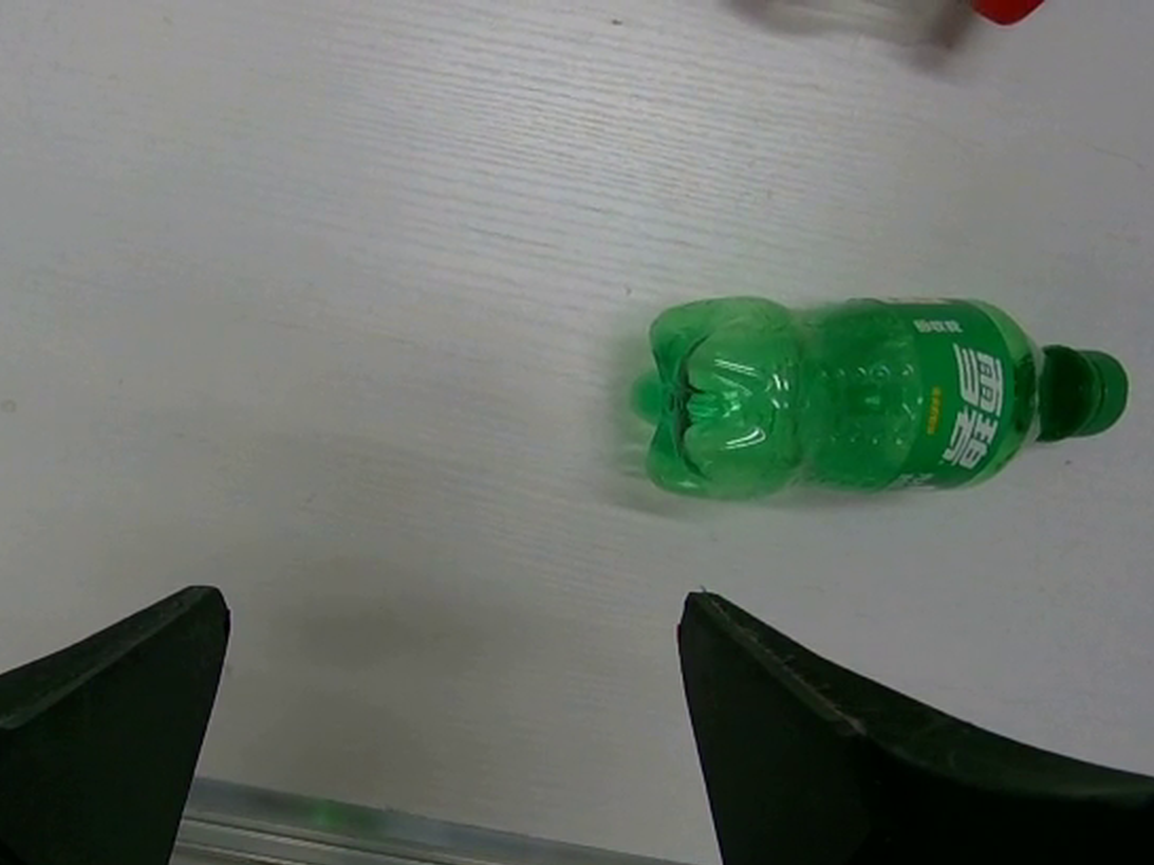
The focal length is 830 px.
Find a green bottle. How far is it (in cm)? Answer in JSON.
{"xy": [863, 392], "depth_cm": 23.4}
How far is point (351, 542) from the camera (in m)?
0.299
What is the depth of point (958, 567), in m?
0.306
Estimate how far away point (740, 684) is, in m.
0.115
